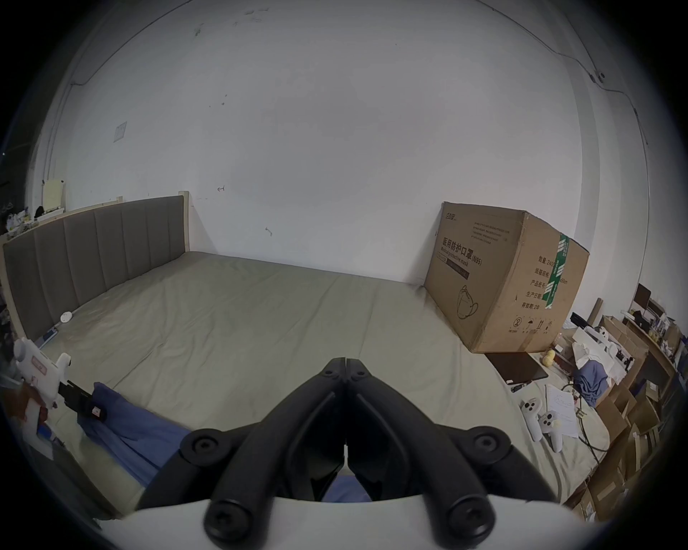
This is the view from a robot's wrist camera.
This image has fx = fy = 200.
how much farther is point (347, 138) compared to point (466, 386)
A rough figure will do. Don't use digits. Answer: Forty-six centimetres
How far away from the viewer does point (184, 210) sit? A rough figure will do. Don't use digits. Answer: Ninety-seven centimetres
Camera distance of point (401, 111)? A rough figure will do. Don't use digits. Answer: Eighty-two centimetres
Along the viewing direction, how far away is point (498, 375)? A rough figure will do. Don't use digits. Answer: Forty-seven centimetres
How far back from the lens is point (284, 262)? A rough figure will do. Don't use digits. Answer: One hundred fourteen centimetres
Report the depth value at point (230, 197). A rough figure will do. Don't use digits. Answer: One hundred one centimetres
